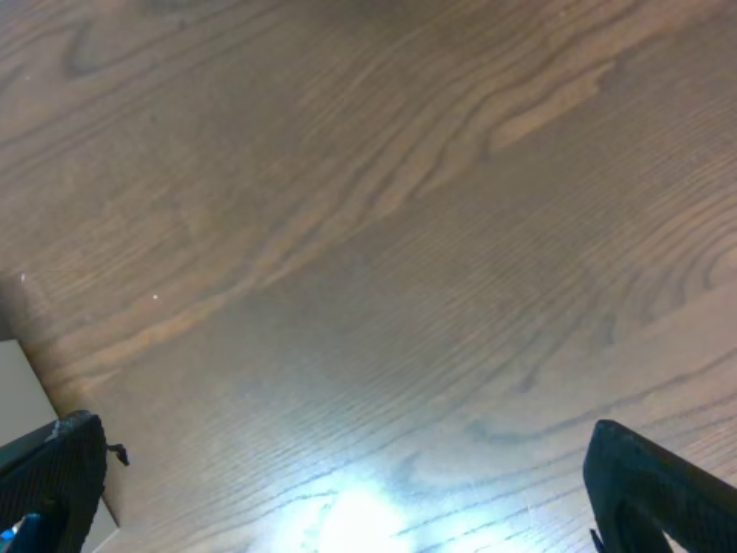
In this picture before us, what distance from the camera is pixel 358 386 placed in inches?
16.31

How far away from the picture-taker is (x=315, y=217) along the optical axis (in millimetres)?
418

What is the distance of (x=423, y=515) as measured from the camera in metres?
0.410

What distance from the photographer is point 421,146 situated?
41.6cm

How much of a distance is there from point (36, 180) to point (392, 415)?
0.375 meters

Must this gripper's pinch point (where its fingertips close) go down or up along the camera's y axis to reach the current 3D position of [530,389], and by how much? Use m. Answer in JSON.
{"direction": "down", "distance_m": 0.057}

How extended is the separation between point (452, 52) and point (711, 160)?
223 millimetres

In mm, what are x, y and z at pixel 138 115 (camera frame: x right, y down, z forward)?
(-202, -141, 424)

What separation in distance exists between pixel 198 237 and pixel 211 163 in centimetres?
6.4

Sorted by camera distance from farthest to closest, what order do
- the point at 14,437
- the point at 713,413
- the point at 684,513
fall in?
1. the point at 713,413
2. the point at 14,437
3. the point at 684,513

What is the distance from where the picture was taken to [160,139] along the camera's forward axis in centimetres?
42.3

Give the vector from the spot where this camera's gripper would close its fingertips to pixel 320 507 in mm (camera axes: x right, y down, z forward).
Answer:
(-35, 158, 319)

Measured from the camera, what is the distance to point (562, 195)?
0.412 m

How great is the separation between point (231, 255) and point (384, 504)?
244 mm

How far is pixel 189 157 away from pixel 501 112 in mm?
266

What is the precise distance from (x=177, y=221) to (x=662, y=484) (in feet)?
1.352

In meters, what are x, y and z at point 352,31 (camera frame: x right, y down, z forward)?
(-0.014, -0.207, 0.419)

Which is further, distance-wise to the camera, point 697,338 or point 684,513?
point 697,338

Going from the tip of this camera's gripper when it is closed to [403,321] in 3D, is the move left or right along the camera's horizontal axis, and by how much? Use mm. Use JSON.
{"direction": "right", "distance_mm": 34}

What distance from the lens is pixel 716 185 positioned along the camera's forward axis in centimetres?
40.8

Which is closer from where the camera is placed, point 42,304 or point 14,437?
point 14,437

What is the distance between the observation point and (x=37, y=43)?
0.428 meters

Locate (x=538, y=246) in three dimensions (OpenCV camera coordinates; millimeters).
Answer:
(137, -24, 411)

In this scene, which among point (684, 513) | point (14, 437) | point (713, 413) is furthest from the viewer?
point (713, 413)

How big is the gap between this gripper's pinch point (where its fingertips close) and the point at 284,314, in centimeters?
32.9

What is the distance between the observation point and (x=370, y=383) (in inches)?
16.30

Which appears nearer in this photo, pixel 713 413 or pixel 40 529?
pixel 40 529
